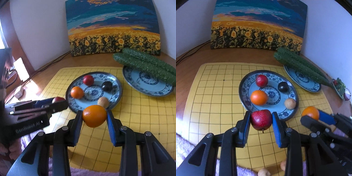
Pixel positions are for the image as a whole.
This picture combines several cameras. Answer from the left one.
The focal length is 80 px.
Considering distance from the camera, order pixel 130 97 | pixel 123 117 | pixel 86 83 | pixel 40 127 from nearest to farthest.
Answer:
pixel 40 127
pixel 123 117
pixel 130 97
pixel 86 83

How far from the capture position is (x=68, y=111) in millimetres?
202

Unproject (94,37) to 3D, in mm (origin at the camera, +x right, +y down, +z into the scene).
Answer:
(30, -253, 362)

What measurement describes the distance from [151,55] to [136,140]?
426 millimetres

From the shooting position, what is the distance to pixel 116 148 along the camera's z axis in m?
0.116

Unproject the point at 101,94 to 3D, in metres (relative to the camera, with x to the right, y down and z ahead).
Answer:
(0.035, 0.016, 0.207)

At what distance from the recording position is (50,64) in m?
0.471

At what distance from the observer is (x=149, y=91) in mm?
165

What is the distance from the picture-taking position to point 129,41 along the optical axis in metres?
0.316

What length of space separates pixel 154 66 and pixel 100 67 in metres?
0.193

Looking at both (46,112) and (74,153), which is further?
(74,153)

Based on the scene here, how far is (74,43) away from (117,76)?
0.313 meters

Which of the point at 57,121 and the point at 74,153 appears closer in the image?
the point at 74,153

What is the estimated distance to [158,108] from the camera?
13.9cm

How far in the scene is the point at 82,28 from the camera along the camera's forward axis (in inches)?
13.95

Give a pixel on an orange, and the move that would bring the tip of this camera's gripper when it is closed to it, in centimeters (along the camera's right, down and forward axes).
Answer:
[94, 116], offset (-0.4, -0.4, -2.5)

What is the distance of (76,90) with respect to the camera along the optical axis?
0.201 meters

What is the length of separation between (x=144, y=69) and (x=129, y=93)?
8.1cm
